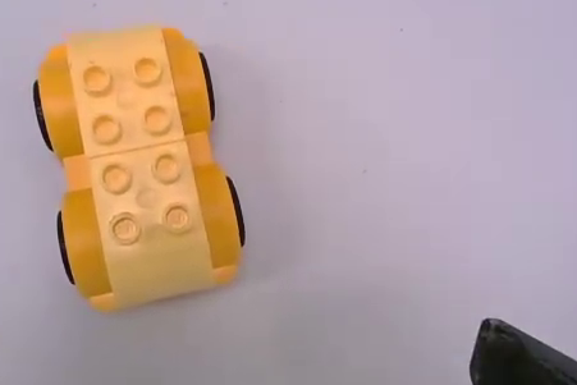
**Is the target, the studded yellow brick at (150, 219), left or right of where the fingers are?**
left

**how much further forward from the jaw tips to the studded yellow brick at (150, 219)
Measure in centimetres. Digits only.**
6

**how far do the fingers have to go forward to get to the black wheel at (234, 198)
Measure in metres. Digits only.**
0.08

